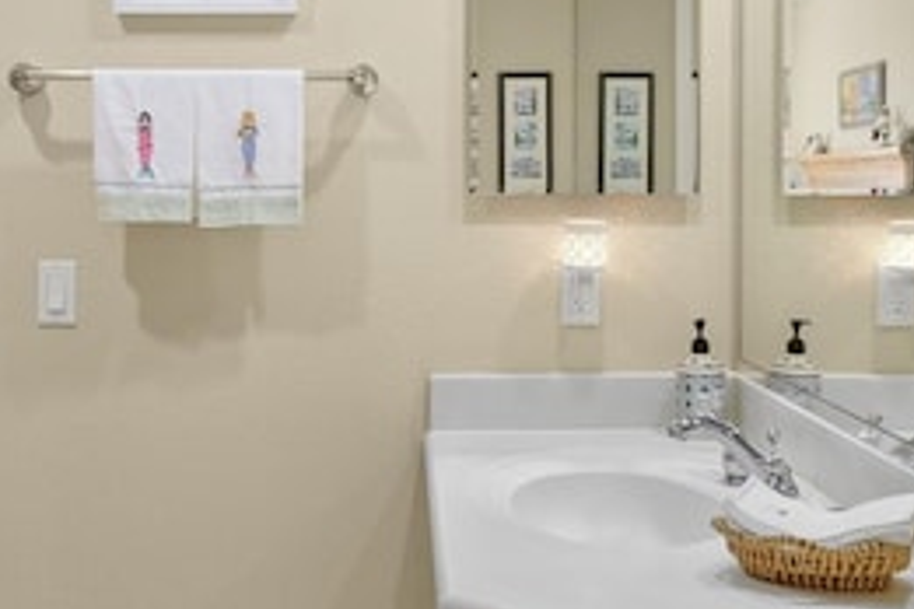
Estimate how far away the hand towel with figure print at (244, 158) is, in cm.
205.7
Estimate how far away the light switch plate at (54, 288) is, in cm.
215.4
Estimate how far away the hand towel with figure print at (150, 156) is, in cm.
205.5
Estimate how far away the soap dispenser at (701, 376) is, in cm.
208.4
